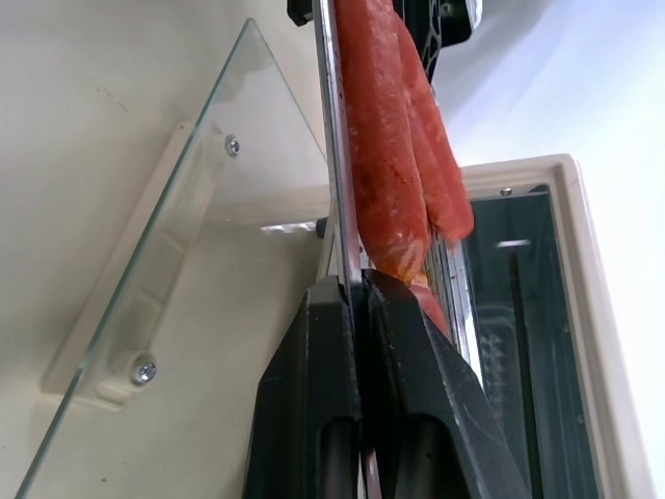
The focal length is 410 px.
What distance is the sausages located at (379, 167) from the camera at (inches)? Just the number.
4
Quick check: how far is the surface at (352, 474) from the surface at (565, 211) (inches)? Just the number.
9
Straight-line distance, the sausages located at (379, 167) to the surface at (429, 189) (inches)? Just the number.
2
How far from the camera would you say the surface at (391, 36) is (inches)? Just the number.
4
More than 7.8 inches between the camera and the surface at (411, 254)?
No
